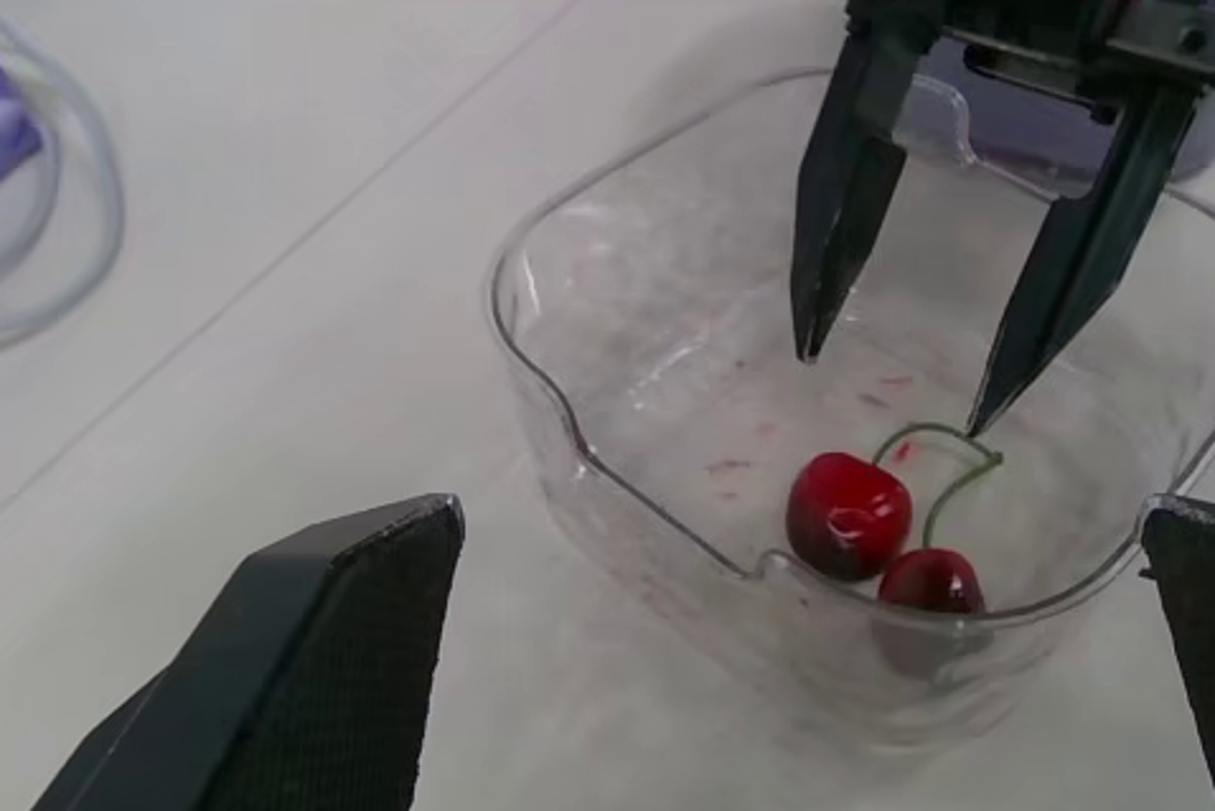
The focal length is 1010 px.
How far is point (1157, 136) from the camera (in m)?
0.180
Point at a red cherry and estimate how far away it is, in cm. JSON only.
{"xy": [847, 504], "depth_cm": 24.6}
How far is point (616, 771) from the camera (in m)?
0.225
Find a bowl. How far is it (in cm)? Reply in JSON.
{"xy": [672, 408], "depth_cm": 29.0}
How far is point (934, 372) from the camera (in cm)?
29.8
